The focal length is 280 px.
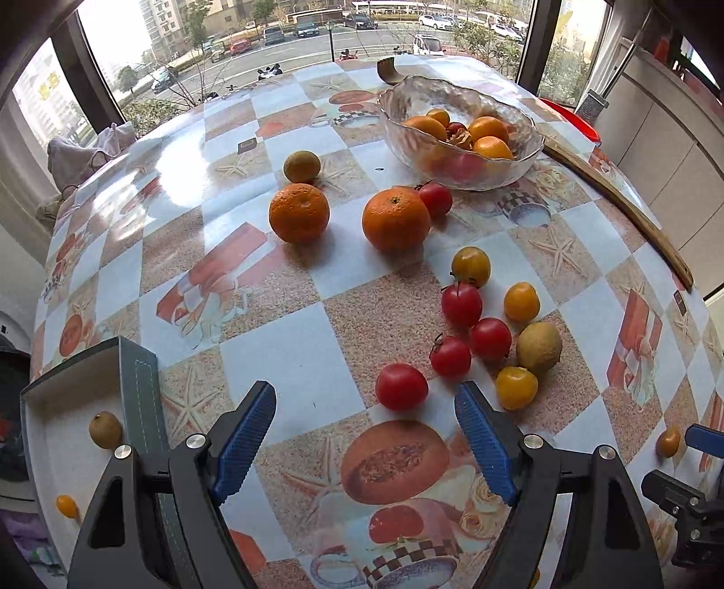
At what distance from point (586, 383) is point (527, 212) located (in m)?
0.13

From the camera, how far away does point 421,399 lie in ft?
0.40

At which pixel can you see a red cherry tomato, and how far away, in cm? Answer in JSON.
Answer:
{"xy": [401, 387], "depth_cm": 11.8}

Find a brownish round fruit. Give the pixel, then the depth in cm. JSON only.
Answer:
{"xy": [538, 347], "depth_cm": 11.6}

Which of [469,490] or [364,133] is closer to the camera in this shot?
[469,490]

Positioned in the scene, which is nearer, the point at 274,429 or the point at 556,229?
the point at 274,429

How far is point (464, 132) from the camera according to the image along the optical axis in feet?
0.58

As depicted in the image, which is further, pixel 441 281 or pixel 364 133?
pixel 364 133

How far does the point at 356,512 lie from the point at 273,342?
9.9cm

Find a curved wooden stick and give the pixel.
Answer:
[620, 204]

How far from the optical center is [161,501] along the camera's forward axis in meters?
0.09

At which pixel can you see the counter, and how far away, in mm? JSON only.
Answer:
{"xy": [294, 357], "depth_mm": 142}

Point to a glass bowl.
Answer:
(461, 132)

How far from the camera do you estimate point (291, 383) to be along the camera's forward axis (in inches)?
5.38

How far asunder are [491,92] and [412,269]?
324mm

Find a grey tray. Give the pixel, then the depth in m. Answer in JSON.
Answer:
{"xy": [135, 376], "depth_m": 0.115}

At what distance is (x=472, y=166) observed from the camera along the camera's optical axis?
14.5cm

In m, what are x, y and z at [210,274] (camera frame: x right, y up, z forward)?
(-0.103, 0.023, 0.165)

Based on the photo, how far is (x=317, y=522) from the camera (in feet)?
0.35

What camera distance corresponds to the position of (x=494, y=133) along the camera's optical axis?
0.17 m

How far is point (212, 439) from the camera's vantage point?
7.2 centimetres

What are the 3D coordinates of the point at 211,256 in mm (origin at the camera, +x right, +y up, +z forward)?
(-107, 37, 171)

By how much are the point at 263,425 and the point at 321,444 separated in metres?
0.04
